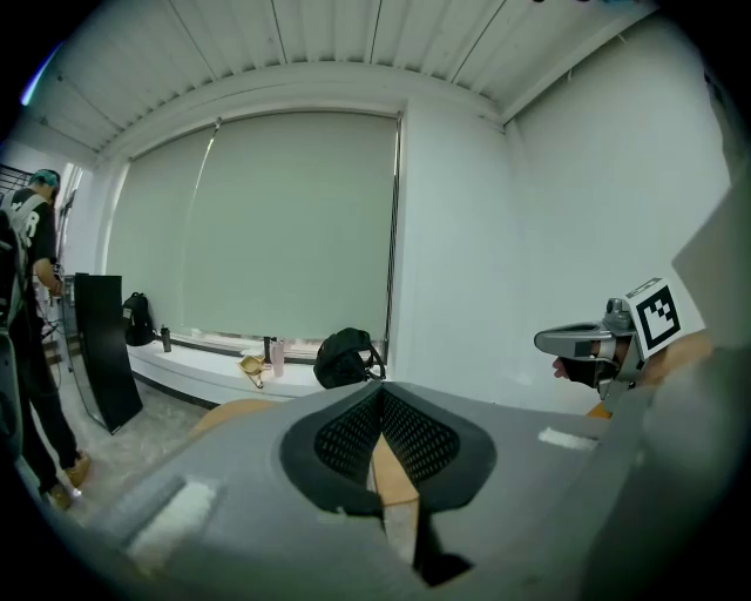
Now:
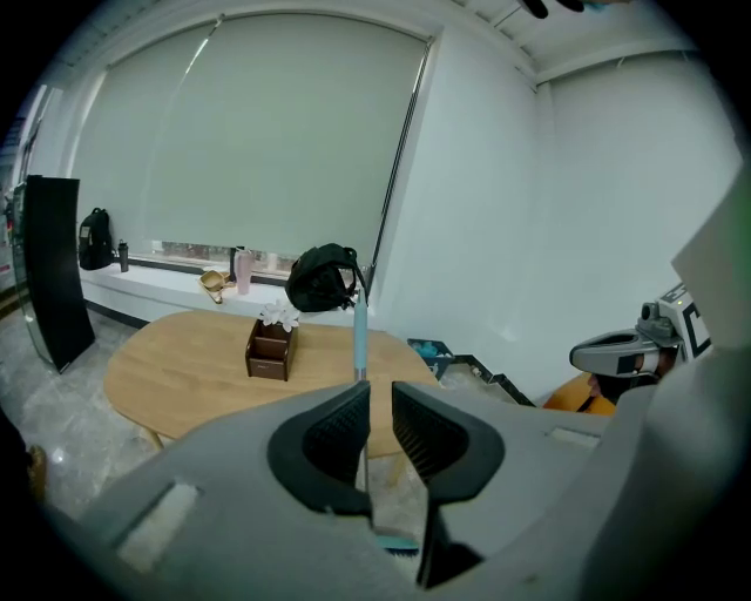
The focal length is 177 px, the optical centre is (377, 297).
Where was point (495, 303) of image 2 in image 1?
[506, 350]
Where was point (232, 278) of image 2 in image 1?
[267, 361]
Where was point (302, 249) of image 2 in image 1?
[322, 333]
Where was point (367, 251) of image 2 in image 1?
[379, 327]
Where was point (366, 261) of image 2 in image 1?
[380, 336]
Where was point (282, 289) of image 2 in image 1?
[310, 368]
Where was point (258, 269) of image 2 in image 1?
[287, 348]
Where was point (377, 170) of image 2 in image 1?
[376, 258]
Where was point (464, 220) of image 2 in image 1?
[458, 288]
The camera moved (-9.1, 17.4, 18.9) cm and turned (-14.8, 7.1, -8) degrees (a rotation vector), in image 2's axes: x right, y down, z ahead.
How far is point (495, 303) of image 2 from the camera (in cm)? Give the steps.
Match in image 1: (506, 350)
Lens distortion: too large to triangulate
Depth by eye ≈ 125.1 cm
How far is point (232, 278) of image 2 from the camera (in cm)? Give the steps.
Match in image 1: (267, 361)
Lens distortion: too large to triangulate
Depth by eye ≈ 95.7 cm
